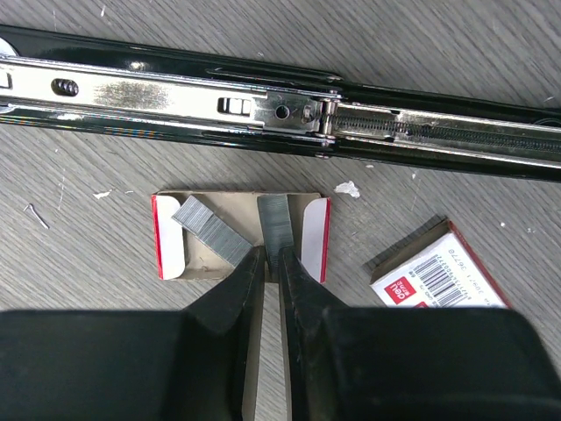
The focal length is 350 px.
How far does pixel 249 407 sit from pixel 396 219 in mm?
95

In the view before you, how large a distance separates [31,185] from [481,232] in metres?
0.197

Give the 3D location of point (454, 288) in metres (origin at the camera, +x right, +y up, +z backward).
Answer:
(0.074, -0.031, -0.143)

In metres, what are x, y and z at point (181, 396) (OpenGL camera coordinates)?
(-0.011, -0.021, -0.039)

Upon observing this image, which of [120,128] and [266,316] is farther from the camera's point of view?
[266,316]

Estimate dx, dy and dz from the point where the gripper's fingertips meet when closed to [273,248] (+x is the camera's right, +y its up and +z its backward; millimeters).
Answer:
(1, 3, 1)

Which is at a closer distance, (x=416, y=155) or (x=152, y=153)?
(x=416, y=155)

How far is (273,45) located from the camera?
0.422ft

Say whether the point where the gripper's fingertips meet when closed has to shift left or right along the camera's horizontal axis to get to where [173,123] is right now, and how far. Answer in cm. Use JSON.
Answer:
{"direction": "left", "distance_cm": 3.1}

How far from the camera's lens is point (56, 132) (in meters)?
0.143

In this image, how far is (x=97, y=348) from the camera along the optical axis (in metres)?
0.032

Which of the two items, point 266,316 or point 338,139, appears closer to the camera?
point 338,139

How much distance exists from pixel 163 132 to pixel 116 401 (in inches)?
4.26

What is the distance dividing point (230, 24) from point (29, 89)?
0.236 feet

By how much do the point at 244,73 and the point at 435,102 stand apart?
0.066m

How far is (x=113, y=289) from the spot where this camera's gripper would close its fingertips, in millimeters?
79

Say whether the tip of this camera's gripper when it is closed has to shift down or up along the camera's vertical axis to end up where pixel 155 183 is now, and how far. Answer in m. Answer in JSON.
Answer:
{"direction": "up", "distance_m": 0.031}

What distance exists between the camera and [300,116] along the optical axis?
11.1 centimetres

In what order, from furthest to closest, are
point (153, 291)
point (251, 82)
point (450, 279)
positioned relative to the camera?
point (153, 291), point (450, 279), point (251, 82)

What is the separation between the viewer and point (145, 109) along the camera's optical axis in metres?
0.112

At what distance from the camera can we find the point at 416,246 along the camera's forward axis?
0.144 meters

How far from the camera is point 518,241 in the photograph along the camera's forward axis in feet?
0.482

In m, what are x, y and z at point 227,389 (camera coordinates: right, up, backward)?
(-0.009, -0.031, -0.061)

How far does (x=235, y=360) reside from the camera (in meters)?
0.059

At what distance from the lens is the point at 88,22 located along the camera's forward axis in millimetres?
129

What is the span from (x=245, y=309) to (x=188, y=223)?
0.071 meters

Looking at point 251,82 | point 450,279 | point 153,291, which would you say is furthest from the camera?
point 153,291
